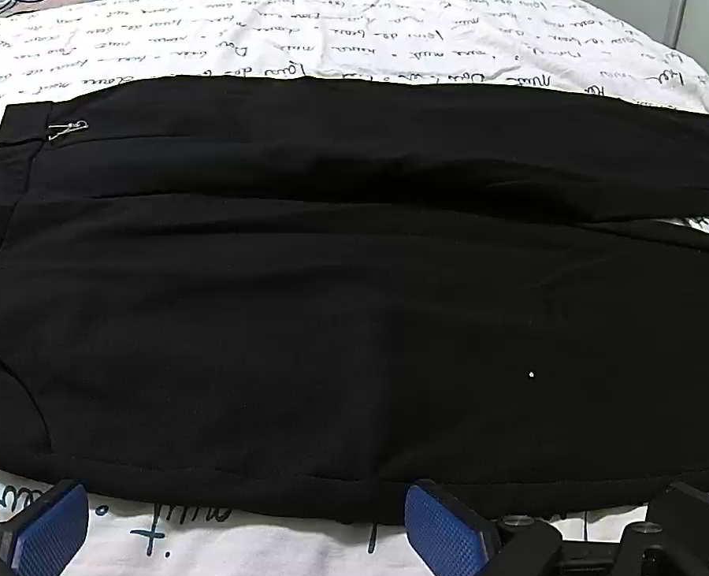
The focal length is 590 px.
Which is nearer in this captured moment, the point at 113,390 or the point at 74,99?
the point at 113,390

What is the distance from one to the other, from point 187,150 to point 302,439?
22.9cm

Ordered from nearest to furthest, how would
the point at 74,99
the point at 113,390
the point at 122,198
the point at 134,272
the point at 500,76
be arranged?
the point at 113,390 < the point at 134,272 < the point at 122,198 < the point at 74,99 < the point at 500,76

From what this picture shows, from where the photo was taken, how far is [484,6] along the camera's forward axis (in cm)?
73.9

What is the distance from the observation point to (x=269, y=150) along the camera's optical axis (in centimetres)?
36.3

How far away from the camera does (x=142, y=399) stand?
0.23 metres

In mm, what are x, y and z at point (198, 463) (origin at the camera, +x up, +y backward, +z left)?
(-65, -207, 57)

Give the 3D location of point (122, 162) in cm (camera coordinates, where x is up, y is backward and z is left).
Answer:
(8.6, -36.4, 15.0)

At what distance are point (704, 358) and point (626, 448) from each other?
9.0cm

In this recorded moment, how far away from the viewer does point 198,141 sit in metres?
0.39

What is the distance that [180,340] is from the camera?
0.25 meters

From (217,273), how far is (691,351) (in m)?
0.25

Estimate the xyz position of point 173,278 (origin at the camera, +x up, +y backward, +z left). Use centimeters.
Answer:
(0.5, -28.5, 8.9)

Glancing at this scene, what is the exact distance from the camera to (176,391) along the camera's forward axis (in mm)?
231

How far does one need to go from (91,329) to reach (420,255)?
0.560 feet

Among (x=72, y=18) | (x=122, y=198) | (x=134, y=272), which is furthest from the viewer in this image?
(x=72, y=18)

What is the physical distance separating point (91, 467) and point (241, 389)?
0.225ft

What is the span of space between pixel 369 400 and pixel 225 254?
0.378ft

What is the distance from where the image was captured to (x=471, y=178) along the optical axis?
1.173ft

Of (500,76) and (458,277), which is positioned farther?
(500,76)

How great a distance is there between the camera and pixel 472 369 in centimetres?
25.7

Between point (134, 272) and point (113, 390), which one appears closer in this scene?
point (113, 390)

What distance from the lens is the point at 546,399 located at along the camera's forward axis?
248 millimetres
